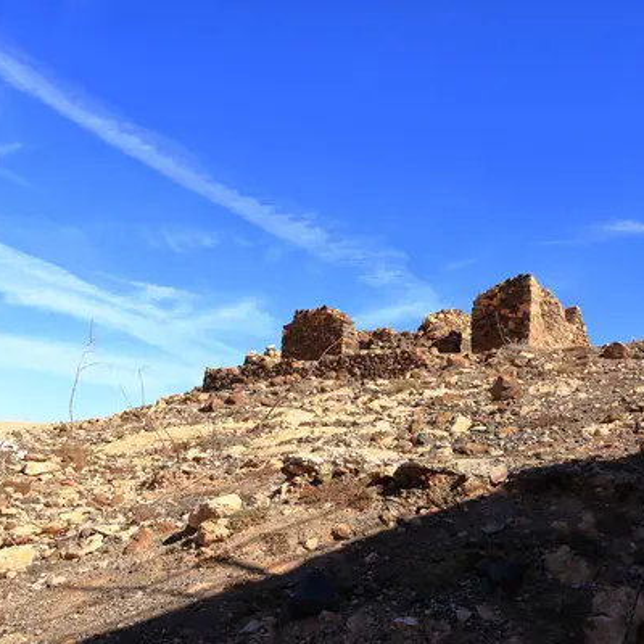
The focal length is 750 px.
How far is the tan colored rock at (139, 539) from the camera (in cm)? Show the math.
Opposite edges: (149, 527), (131, 554)
Physical size ≈ 27.6 cm
Size in the image = √((149 - 131)² + (554 - 527)²) = 32 px
Distance = focal length · physical size / size in the image = 750 · 27.6 / 32 = 646.9 cm
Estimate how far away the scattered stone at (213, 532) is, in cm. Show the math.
Opposite edges: (194, 538), (229, 526)
Physical size ≈ 30.3 cm
Size in the image = √((229 - 194)² + (538 - 526)²) = 37 px
Distance = focal length · physical size / size in the image = 750 · 30.3 / 37 = 614.2 cm
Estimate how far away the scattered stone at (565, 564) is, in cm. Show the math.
Opposite edges: (546, 551), (588, 583)
Physical size ≈ 32.7 cm
Size in the image = √((588 - 546)² + (583 - 551)²) = 53 px
Distance = focal length · physical size / size in the image = 750 · 32.7 / 53 = 462.7 cm
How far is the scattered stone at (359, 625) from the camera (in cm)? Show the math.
Opposite edges: (345, 622), (372, 622)
Physical size ≈ 15.7 cm
Size in the image = 372 - 345 = 27 px
Distance = focal length · physical size / size in the image = 750 · 15.7 / 27 = 436.1 cm
